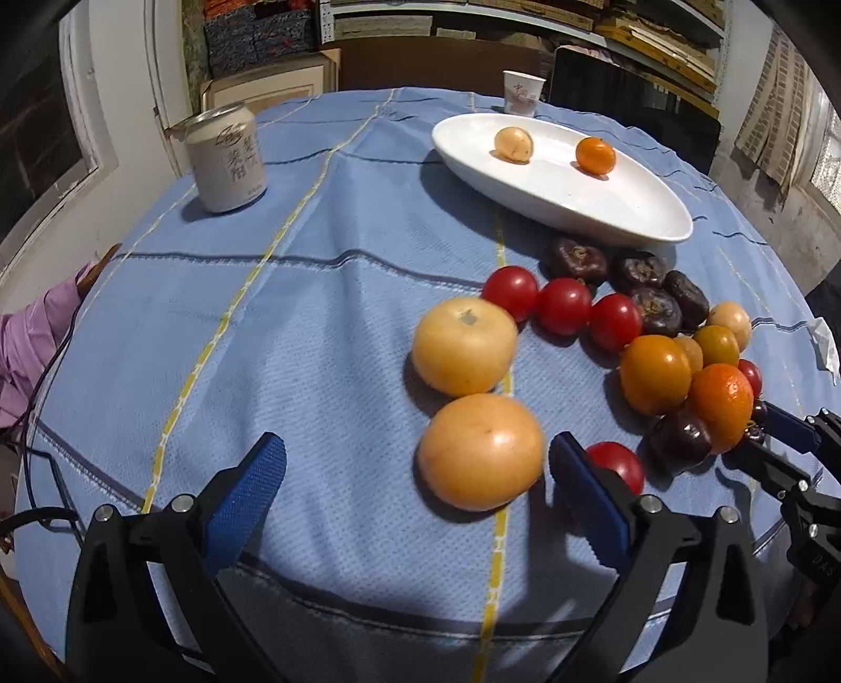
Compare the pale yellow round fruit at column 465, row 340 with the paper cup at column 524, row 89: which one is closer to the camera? pale yellow round fruit
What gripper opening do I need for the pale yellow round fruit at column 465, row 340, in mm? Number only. 39
